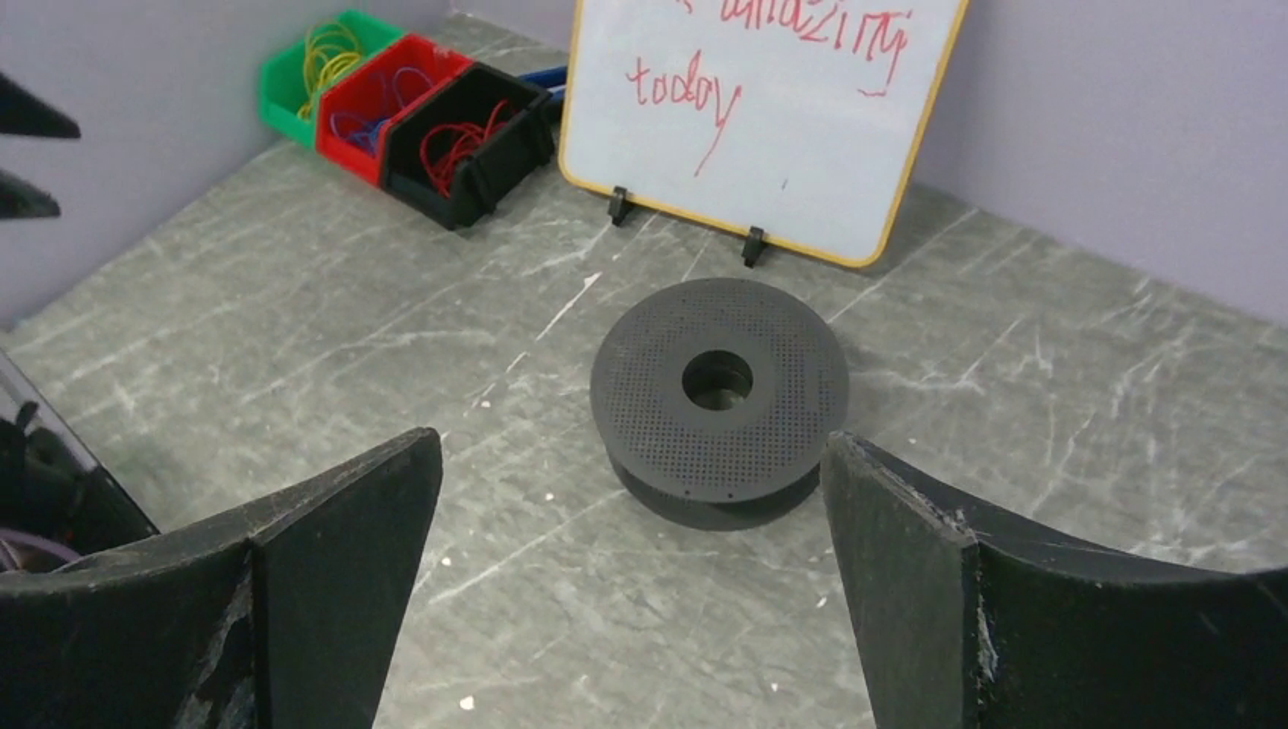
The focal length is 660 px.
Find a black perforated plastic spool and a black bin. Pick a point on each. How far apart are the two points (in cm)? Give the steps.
Black perforated plastic spool: pixel (717, 467), depth ≈ 47.2 cm
Black bin: pixel (517, 151), depth ≈ 71.7 cm
Offset across the image ≈ 36.2 cm
Depth offset = 71.7 - 47.2 = 24.5 cm
Total distance = √(offset across the image² + depth offset²) = √(36.2² + 24.5²) = 43.7 cm
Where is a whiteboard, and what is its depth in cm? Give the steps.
Location: (749, 102)
Edges: (567, 92), (920, 135)
Size in the image = √((920 - 567)² + (135 - 92)²) = 356 px
True size ≈ 34.7 cm
Depth = focal length · true size / size in the image = 660 · 34.7 / 356 = 64.3 cm
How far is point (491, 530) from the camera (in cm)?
53.5
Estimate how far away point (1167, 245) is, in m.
0.58
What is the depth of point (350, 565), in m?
0.10
